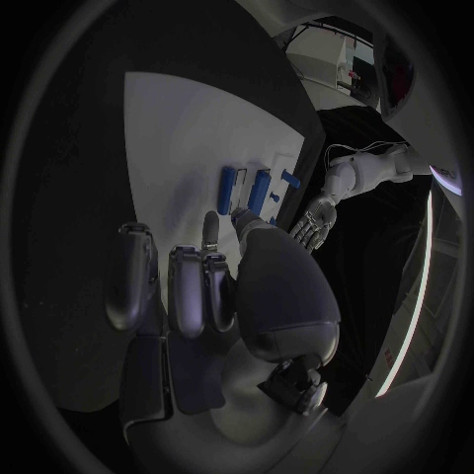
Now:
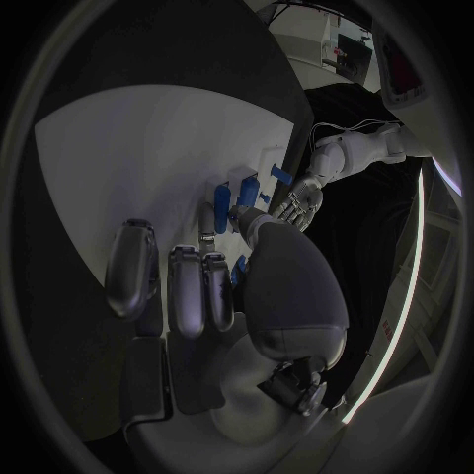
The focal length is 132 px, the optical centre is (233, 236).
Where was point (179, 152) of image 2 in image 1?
[213, 135]
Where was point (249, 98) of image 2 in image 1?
[266, 107]
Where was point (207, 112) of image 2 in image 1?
[235, 112]
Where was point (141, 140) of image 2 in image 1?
[191, 118]
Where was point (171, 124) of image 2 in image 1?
[211, 114]
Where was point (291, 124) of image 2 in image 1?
[302, 137]
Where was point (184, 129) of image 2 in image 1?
[218, 120]
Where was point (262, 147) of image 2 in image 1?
[274, 151]
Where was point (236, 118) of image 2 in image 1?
[255, 122]
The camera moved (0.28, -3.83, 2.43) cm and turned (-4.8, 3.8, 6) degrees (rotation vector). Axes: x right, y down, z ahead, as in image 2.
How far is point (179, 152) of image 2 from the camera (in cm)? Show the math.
Match in image 1: (213, 135)
Lens distortion: too large to triangulate
Estimated depth ≈ 8.2 cm
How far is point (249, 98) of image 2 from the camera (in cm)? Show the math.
Match in image 1: (266, 107)
Lens distortion: too large to triangulate
Estimated depth ≈ 11.0 cm
